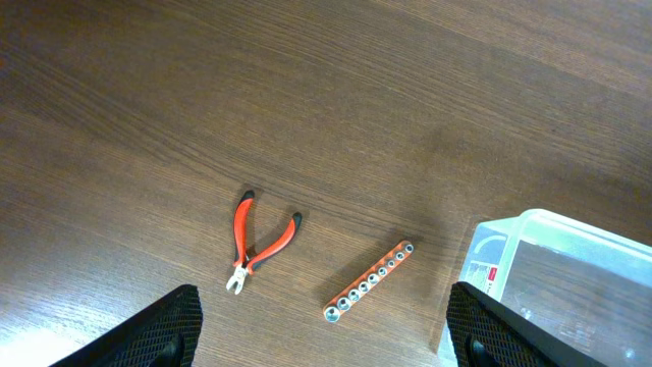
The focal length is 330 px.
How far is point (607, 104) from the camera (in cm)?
40.7
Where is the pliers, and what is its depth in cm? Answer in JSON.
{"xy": [246, 265], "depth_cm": 35.8}
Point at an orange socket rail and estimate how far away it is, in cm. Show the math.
Location: (361, 286)
Edges: (325, 318), (409, 242)
Apparent size = √((409 - 325)² + (318 - 242)²) = 113 px
Real size ≈ 12.3 cm
Depth = focal length × real size / apparent size = 330 × 12.3 / 113 = 35.9 cm
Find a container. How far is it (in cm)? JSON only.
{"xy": [562, 270], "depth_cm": 37.7}
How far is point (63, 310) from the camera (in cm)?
35.0
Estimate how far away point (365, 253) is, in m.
0.371
